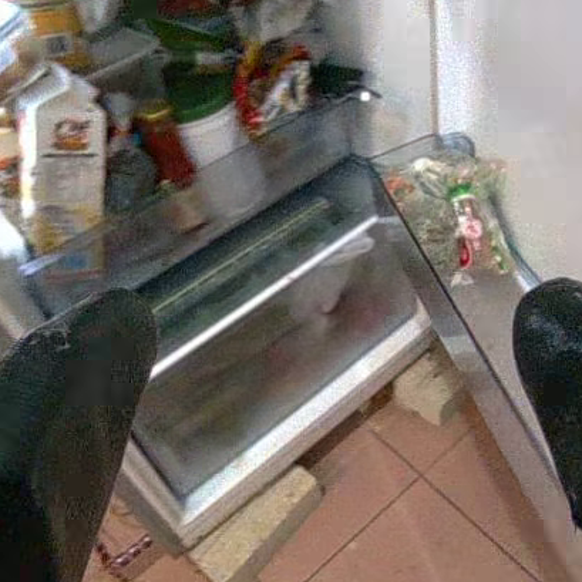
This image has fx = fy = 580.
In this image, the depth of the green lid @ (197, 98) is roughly 66 centimetres.
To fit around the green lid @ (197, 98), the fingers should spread 7 centimetres.
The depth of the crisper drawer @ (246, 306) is 66 centimetres.
